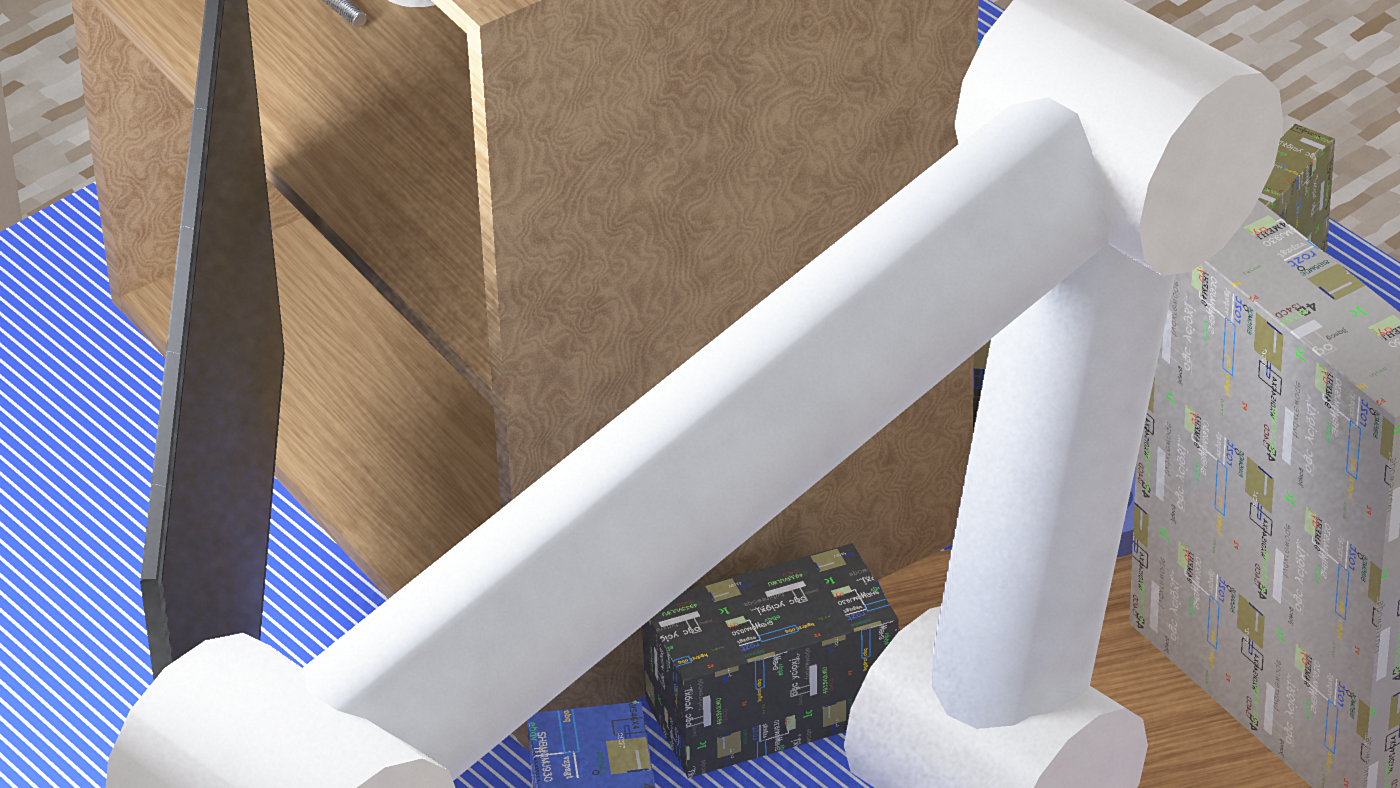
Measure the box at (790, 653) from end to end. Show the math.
True size ~ 15.0 cm
Endpoints: (645, 696), (898, 622)
Apparent size = sqrt((898 - 645)**2 + (696 - 622)**2) = 264 px
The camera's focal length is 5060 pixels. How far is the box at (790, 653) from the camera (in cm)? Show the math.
Distance from the camera = focal length * true size / apparent size = 5060 * 15.0 / 264 = 287.5 cm
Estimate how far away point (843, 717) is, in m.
2.797
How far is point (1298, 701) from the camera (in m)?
2.738
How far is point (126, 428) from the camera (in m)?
3.012
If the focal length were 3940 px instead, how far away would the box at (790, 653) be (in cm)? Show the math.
Distance from the camera = focal length * true size / apparent size = 3940 * 15.0 / 264 = 223.9 cm
